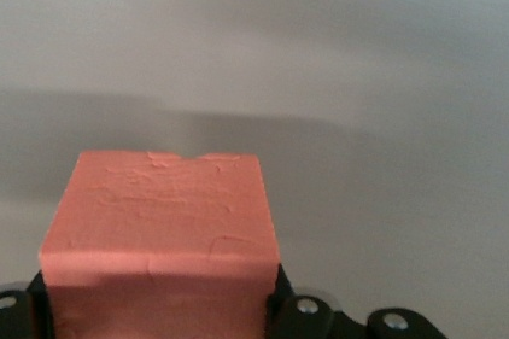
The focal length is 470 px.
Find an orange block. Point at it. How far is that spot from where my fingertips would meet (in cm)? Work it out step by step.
Where the fingertips would meet: at (167, 277), depth ≈ 16.4 cm
Orange block: at (159, 252), depth ≈ 11.6 cm
Forward = object depth - fingertip depth = 11.6 - 16.4 = -4.8 cm
Right of the fingertips ≈ 0.1 cm
Down from the fingertips ≈ -2.5 cm
Distance = sqrt(forward^2 + right^2 + down^2) = sqrt((-4.8)^2 + 0.1^2 + (-2.5)^2) = 5.4 cm
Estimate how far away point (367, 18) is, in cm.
22.5
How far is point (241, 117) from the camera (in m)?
0.242
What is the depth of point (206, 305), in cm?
12.1
